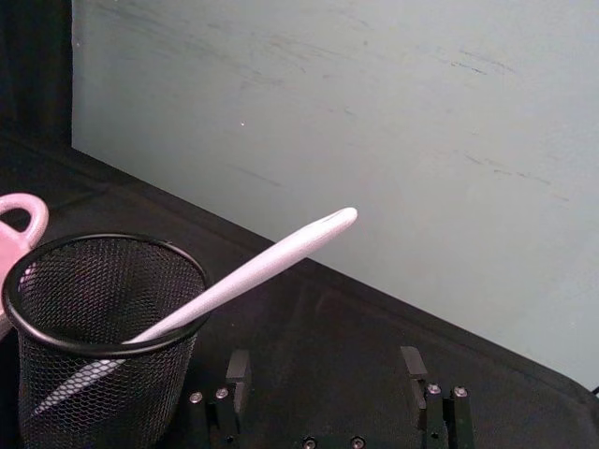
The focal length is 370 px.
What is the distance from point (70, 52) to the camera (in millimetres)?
773

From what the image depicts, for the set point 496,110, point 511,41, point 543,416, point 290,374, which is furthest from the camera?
point 496,110

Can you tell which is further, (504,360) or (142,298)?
(504,360)

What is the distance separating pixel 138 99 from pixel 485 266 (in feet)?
2.597

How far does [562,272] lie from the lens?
2.165 feet

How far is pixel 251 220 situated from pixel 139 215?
41.6 centimetres

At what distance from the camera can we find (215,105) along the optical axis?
743mm

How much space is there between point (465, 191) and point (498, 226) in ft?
0.294

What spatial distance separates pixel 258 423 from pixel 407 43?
0.596 metres

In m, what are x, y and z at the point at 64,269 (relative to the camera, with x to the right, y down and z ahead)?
(-0.122, 0.023, 0.190)

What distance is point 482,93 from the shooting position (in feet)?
1.955

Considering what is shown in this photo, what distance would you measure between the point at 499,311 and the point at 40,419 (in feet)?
2.492

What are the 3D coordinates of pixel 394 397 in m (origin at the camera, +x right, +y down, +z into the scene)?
(0.080, 0.144, 0.306)

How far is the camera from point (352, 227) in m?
0.750

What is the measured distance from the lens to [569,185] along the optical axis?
60.7 centimetres

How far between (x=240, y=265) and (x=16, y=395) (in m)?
0.209

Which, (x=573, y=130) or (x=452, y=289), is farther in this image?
(x=452, y=289)

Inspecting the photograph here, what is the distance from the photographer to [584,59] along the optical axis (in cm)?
54.1

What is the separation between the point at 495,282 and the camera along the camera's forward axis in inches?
27.70

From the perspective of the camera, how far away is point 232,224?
44.5 cm

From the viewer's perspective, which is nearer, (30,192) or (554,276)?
(30,192)

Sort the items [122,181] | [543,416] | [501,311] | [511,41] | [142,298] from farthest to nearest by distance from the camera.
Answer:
[501,311]
[511,41]
[122,181]
[543,416]
[142,298]

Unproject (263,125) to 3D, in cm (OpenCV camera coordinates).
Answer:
(-7.0, -19.6, 72.8)
